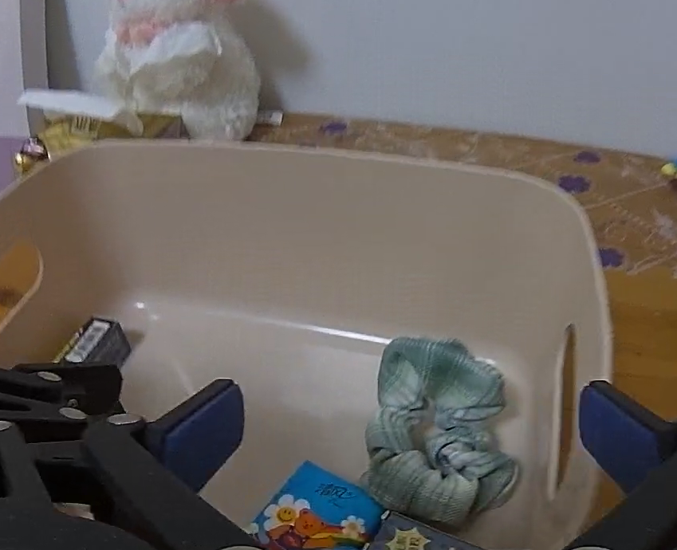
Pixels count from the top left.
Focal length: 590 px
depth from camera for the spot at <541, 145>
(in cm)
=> 53.6 centimetres
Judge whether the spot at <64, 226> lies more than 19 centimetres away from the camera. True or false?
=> True
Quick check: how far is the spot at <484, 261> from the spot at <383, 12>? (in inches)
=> 13.1 inches
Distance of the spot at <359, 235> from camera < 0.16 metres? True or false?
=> False
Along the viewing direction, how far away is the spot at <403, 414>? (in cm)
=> 26.9 centimetres
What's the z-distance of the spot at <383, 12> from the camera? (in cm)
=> 52.4 centimetres
